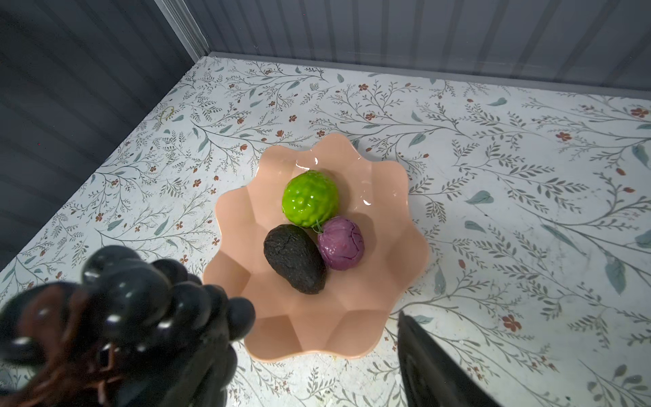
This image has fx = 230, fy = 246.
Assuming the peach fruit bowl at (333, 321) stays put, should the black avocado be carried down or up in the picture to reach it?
down
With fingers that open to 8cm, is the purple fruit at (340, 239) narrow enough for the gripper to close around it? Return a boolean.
true
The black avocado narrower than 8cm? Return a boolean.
true
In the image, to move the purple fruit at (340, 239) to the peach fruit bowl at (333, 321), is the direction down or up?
down
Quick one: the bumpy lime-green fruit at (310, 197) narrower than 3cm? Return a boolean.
false
